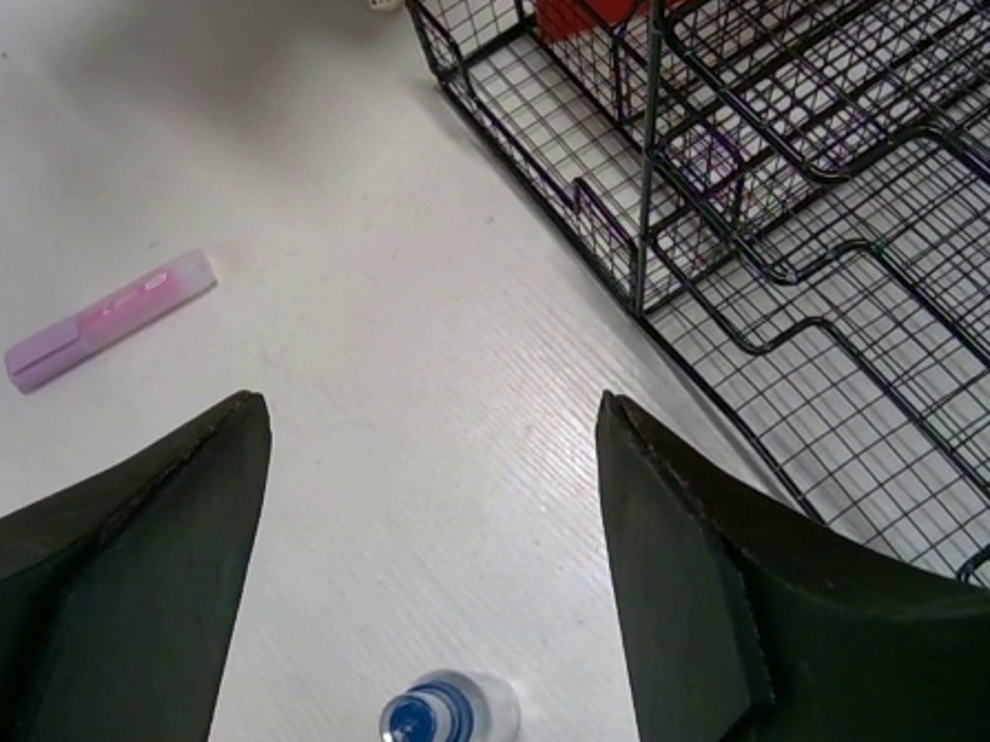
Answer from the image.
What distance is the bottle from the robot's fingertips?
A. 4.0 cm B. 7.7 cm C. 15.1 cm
C
